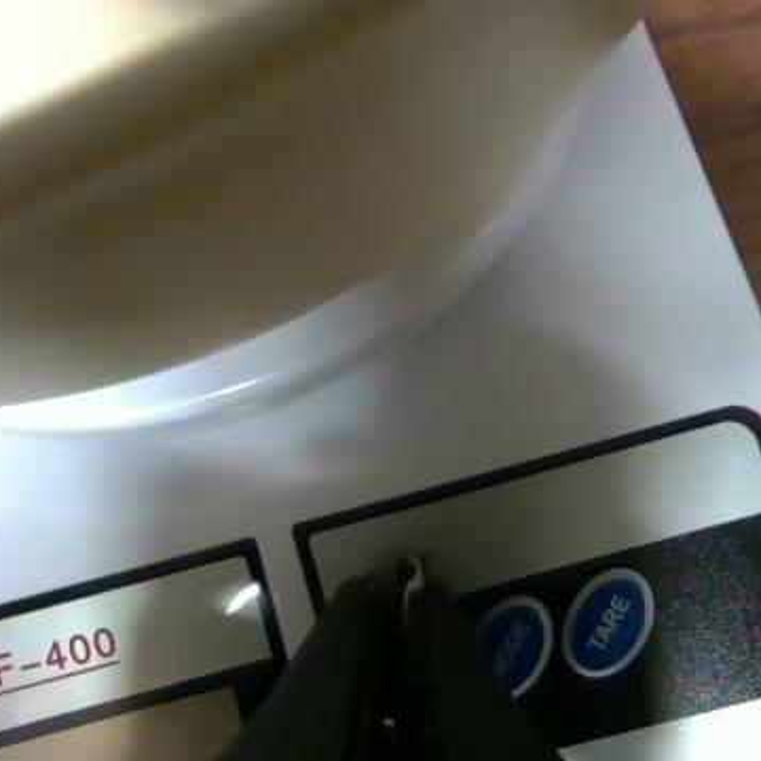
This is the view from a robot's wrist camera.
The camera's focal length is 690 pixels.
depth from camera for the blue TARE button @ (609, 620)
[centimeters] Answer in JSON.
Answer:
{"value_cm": 9.4}
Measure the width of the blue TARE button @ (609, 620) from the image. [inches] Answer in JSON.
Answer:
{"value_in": 0.4}
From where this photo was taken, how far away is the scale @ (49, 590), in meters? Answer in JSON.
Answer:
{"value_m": 0.098}
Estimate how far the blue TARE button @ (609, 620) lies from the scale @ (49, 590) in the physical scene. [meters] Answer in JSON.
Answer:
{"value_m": 0.079}
